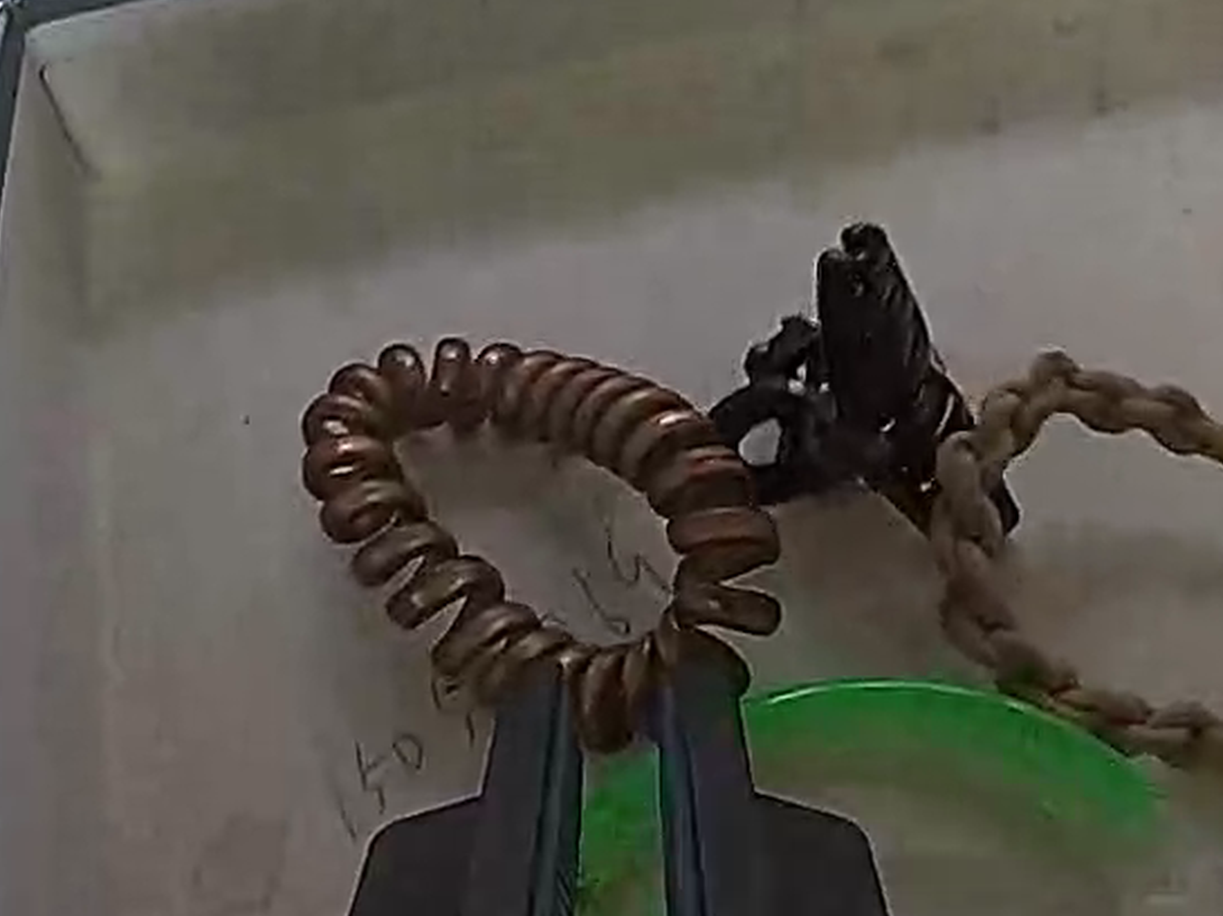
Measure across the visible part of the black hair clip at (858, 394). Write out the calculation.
Real size ≈ 2.3 cm
Edge pixels: (774, 330), (936, 454)
Apparent size = sqrt((936 - 774)^2 + (454 - 330)^2) = 204 px
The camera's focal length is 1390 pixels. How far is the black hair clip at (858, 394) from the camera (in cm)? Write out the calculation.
Distance from the camera = focal length * real size / apparent size = 1390 * 2.3 / 204 = 15.7 cm
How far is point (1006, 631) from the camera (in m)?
0.142
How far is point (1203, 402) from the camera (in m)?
0.171
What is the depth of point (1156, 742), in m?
0.138
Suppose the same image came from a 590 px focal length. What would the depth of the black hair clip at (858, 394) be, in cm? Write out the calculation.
Distance from the camera = focal length * real size / apparent size = 590 * 2.3 / 204 = 6.7 cm
